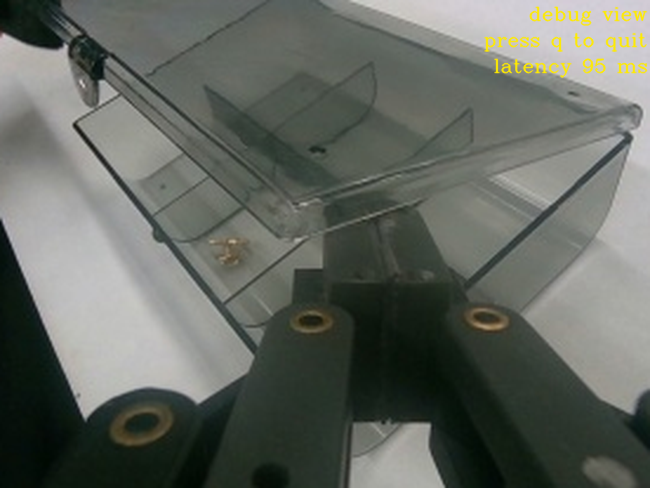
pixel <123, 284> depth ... 22.0 centimeters
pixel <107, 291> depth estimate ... 21.9 centimeters
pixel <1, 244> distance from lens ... 27.0 centimeters
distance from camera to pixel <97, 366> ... 19.6 centimeters
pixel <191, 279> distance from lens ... 21.1 centimeters
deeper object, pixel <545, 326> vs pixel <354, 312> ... pixel <545, 326>
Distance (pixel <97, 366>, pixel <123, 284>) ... 3.8 centimeters
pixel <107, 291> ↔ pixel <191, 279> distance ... 4.0 centimeters
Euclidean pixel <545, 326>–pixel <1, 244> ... 26.5 centimeters
